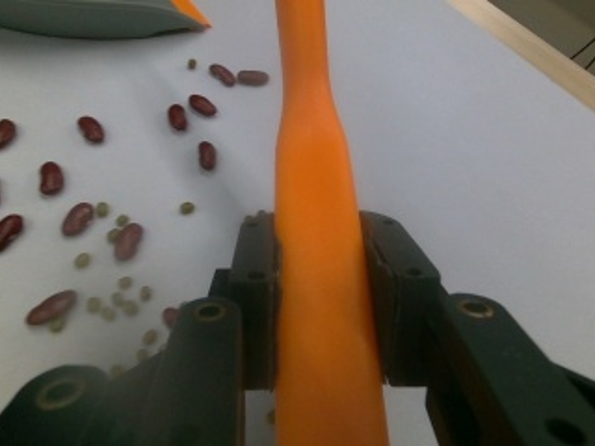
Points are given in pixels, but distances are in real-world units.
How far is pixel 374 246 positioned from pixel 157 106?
15.3 cm

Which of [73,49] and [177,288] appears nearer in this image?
[177,288]

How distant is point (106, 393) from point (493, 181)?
0.722ft

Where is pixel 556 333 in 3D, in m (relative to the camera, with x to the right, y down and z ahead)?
(0.112, 0.048, 0.179)

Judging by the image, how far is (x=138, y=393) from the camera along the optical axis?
61 mm

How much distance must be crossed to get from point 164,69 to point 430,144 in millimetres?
152

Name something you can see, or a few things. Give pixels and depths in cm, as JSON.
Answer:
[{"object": "handle", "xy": [315, 279], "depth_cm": 8.2}]

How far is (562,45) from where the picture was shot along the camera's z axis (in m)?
1.152

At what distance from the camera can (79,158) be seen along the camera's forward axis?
0.170 meters

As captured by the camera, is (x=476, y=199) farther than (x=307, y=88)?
Yes

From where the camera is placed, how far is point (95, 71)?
201mm

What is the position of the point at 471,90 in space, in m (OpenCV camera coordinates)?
(0.114, -0.087, 0.269)

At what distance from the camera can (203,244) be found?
0.162 m

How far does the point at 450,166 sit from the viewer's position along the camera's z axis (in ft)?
0.732

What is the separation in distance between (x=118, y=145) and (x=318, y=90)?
12.1cm

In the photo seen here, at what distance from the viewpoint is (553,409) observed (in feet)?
0.161

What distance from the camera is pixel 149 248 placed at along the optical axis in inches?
6.10

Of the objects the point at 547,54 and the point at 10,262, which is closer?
the point at 10,262
